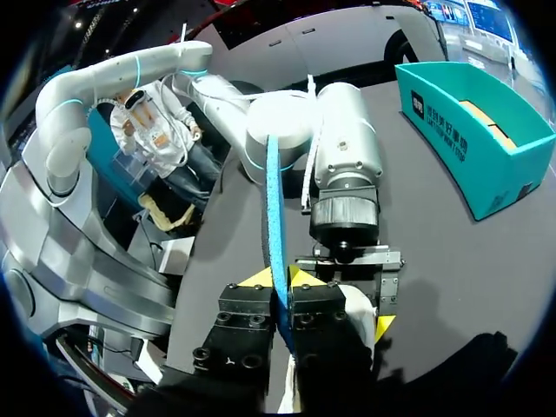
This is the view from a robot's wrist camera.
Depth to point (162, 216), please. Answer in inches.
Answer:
The distance from the camera to point (162, 216) is 61.7 in.
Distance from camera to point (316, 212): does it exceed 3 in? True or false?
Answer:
True
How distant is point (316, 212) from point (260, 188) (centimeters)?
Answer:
The actual distance between point (260, 188) and point (316, 212) is close to 31.4 cm.
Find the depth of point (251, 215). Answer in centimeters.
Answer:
Along the camera's viewing axis, point (251, 215) is 41.5 cm out.
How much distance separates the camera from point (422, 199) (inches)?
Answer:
The estimated depth of point (422, 199) from the camera is 9.7 in.
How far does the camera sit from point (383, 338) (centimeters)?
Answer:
The camera sees point (383, 338) at a depth of 15.9 cm.
